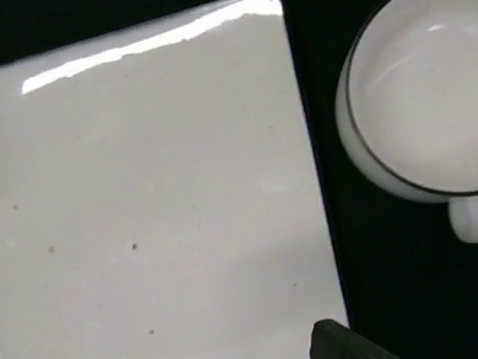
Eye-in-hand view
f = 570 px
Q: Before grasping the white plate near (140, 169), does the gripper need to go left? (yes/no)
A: yes
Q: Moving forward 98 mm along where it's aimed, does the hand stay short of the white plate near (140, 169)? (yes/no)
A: yes
